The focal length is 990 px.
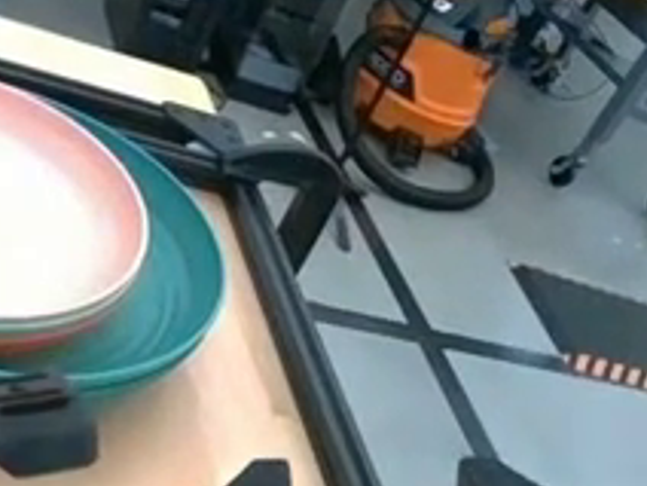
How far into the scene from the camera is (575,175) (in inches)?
156.22

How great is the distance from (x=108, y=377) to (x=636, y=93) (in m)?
3.437

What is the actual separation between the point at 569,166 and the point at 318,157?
10.344 ft

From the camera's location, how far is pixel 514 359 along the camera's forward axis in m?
2.582

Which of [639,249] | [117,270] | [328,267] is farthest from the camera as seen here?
[639,249]

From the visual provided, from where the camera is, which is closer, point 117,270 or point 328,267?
point 117,270

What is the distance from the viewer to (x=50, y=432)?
11.81 inches

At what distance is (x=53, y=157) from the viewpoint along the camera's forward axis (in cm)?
53.6

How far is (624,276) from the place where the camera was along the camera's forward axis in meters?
3.387

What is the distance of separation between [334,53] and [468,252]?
2.645 ft

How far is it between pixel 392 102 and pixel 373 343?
1084 millimetres

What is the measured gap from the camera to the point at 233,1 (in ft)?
9.690

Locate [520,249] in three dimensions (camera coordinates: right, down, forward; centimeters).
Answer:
(61.9, 2.7, 318.4)

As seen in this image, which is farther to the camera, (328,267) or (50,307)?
(328,267)

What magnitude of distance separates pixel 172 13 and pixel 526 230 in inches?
52.65

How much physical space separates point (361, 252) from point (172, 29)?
2.911 ft

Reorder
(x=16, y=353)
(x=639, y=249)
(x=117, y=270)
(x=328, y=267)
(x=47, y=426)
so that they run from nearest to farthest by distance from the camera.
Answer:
1. (x=47, y=426)
2. (x=16, y=353)
3. (x=117, y=270)
4. (x=328, y=267)
5. (x=639, y=249)

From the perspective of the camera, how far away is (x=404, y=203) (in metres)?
3.066

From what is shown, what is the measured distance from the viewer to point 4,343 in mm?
419

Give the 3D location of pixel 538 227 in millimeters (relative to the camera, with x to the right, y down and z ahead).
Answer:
(718, -43, 3388)

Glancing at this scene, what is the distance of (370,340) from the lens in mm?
2328

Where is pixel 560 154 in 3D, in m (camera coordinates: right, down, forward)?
(0.946, -0.347, 4.085)
